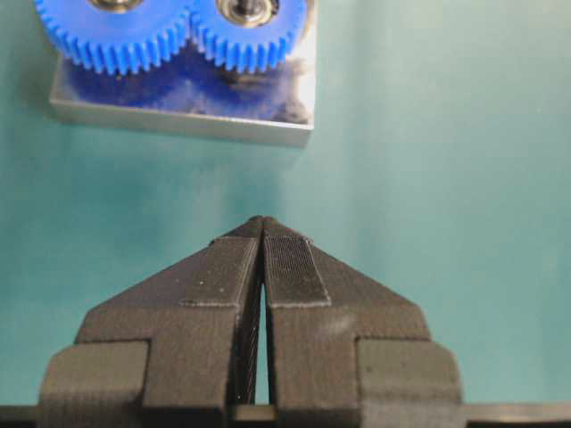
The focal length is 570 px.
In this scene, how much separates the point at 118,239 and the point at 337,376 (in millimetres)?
210

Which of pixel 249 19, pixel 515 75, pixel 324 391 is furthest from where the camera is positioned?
pixel 515 75

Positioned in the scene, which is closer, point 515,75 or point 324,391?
point 324,391

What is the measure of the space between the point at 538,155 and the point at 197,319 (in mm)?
278

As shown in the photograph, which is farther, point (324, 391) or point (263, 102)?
point (263, 102)

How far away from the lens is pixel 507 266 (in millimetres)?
285

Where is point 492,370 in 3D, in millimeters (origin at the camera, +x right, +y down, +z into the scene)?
(102, 75, 266)

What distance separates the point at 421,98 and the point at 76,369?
27.4 centimetres

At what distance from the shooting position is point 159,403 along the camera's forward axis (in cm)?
7.2

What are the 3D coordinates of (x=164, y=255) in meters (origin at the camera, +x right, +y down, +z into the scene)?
(-0.052, 0.021, 0.267)

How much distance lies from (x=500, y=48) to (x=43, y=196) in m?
0.266

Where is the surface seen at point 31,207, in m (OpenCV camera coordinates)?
(-0.116, -0.001, 0.268)

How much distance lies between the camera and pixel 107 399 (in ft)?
0.238

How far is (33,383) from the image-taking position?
9.50 inches

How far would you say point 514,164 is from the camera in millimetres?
306

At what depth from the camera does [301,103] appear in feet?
0.942

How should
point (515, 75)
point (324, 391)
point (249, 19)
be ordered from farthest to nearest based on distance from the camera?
point (515, 75) > point (249, 19) > point (324, 391)

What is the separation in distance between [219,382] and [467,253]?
235mm

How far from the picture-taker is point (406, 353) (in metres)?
0.077

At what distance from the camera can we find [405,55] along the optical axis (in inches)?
12.73

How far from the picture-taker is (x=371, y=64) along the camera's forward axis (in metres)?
0.319

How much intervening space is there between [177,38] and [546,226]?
209 mm

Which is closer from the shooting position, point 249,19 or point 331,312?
point 331,312
